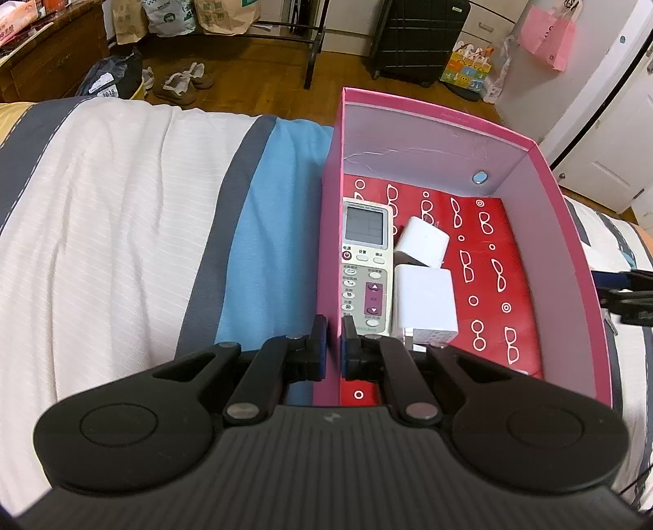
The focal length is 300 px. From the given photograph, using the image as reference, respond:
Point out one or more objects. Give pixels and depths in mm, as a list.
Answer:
- larger charger (424, 301): 212 mm
- white remote (365, 261): 241 mm
- smaller charger (422, 246): 239 mm
- striped bedspread (122, 244): 236 mm
- pink box (571, 253): 199 mm

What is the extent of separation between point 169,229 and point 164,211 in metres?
0.023

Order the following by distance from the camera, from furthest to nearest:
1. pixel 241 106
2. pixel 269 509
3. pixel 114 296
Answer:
pixel 241 106 → pixel 114 296 → pixel 269 509

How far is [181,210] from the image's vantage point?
0.875 ft

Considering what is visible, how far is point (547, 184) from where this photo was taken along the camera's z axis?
23.3cm

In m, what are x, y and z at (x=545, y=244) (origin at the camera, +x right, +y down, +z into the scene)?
(0.202, -0.008, 0.233)

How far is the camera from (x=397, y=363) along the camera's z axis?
82 millimetres

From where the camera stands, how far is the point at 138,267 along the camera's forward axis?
9.03 inches

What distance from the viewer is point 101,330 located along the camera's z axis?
198 millimetres

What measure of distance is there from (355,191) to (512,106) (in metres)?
1.566

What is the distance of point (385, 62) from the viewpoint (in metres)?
1.195

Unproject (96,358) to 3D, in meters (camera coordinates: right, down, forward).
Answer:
(-0.192, 0.087, 0.187)

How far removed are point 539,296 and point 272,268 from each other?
249mm

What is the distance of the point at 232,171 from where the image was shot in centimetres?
29.8

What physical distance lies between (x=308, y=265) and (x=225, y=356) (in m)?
0.183

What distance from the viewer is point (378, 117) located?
0.803ft

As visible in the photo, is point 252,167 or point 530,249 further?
point 252,167

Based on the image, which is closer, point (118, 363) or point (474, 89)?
point (118, 363)
